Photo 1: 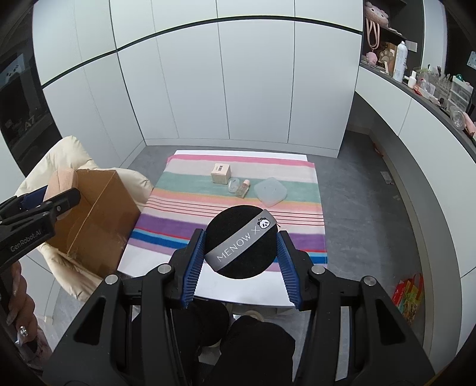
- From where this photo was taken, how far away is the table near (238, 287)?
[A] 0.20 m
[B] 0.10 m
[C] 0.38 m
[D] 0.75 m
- [C]
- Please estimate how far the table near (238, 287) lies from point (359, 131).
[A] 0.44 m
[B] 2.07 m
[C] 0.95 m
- [B]
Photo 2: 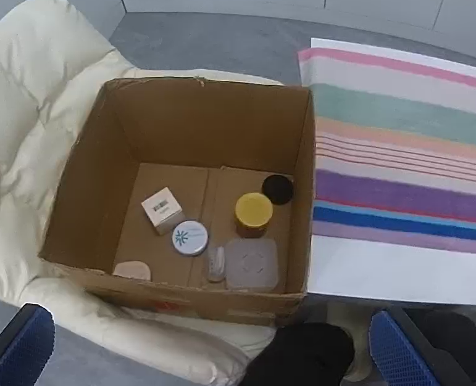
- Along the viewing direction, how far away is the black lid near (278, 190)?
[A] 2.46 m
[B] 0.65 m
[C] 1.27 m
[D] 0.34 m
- [B]
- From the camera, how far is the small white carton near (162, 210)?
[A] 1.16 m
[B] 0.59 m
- [B]
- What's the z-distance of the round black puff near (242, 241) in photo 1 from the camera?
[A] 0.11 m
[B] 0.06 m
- [A]
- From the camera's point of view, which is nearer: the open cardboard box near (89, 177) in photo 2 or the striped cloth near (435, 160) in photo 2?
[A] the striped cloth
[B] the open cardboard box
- [B]
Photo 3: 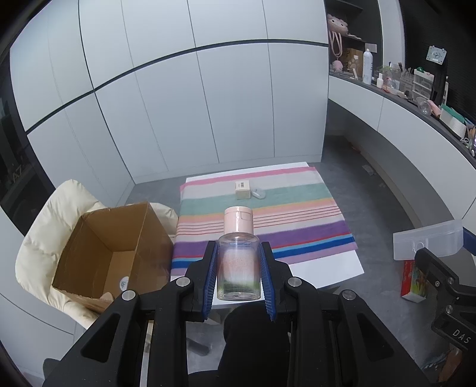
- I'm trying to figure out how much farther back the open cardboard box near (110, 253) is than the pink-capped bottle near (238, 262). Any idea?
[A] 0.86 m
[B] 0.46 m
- [B]
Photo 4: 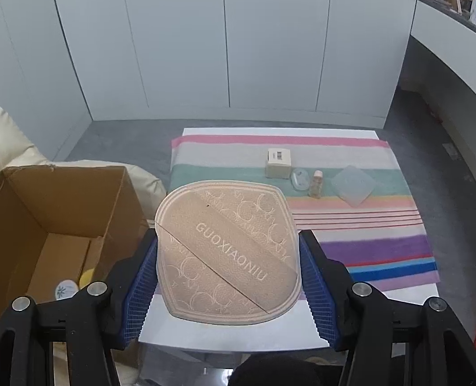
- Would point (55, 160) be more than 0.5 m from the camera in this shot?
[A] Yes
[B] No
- [A]
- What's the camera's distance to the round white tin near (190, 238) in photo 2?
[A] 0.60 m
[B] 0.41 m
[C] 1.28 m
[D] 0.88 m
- [A]
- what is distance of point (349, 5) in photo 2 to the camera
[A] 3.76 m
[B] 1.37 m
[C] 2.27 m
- [B]
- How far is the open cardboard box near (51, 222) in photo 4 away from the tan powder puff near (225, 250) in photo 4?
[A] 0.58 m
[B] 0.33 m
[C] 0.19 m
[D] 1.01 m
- [A]
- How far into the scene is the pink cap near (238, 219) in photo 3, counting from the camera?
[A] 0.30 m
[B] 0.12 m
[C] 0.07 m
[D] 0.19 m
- [B]
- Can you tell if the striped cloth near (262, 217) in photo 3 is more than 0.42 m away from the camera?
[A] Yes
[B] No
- [A]
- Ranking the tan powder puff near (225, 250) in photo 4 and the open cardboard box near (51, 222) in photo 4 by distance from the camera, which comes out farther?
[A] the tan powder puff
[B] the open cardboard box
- [B]
